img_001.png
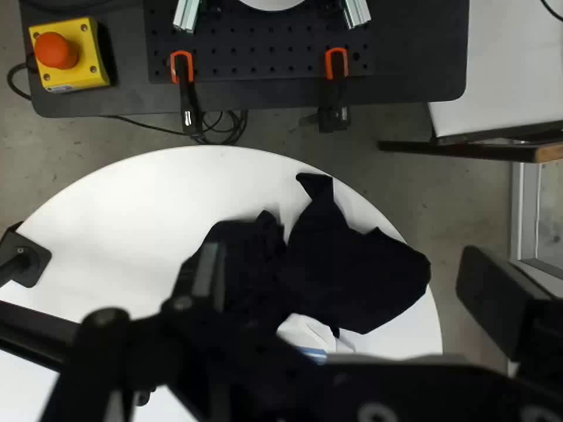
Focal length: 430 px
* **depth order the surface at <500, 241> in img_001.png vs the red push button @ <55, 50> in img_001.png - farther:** surface at <500, 241> in img_001.png
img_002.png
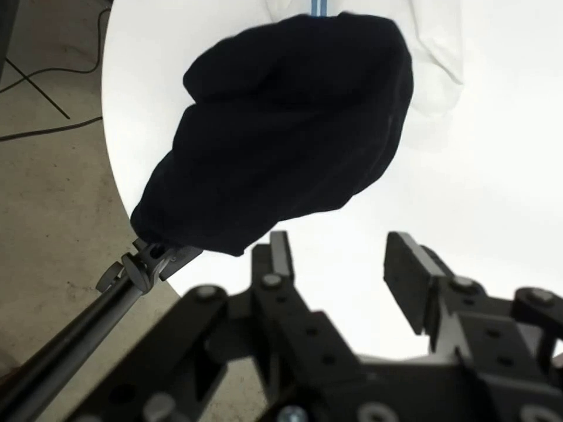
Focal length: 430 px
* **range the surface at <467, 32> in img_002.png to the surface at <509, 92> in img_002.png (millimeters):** 107
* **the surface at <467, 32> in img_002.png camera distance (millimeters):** 624
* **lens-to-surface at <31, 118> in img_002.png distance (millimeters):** 1340
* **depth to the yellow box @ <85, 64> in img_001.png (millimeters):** 515
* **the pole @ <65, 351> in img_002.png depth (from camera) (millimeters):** 271
